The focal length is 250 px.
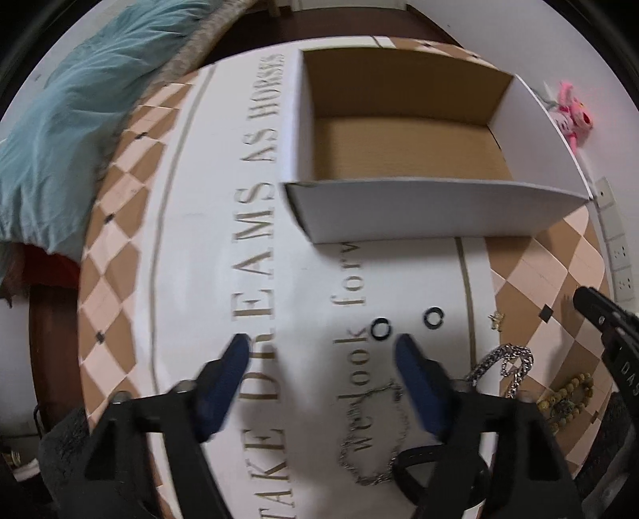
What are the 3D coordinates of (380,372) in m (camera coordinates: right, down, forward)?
(0.035, 0.058, 0.131)

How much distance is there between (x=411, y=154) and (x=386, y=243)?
7.6 centimetres

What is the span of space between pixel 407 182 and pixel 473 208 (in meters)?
0.05

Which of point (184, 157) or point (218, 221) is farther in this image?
point (184, 157)

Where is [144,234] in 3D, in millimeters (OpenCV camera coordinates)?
(-151, -32, 169)

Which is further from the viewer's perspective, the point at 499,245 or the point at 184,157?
the point at 184,157

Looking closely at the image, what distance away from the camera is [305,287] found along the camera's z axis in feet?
0.48

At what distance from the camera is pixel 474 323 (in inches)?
5.16

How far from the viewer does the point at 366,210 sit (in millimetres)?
107

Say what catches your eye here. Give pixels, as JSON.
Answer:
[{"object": "thin chain", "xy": [375, 435]}, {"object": "heavy chain", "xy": [507, 365]}]

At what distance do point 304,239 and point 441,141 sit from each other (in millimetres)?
138

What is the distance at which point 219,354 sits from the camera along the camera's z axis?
0.464 feet

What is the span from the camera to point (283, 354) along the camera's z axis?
0.454 ft

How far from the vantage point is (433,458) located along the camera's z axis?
0.11 m

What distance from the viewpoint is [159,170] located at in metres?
0.18

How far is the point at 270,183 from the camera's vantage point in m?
0.17

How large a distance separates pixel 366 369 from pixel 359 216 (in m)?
0.09

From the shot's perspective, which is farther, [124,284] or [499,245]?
[124,284]
